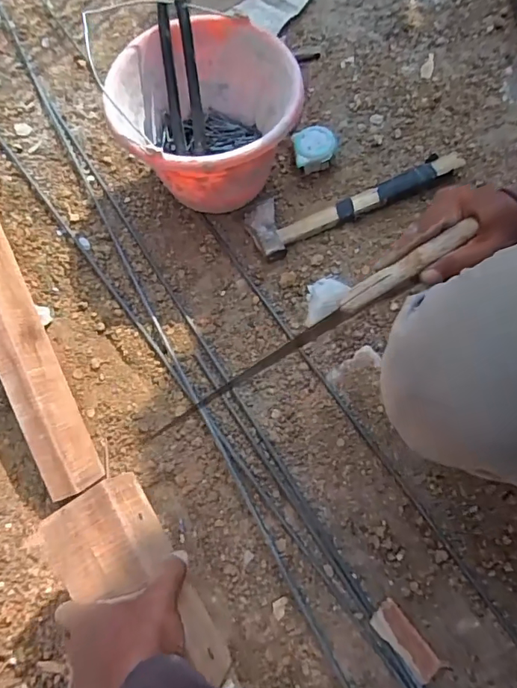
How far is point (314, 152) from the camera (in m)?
0.715
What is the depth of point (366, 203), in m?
0.698
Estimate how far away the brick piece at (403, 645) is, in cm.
53.5
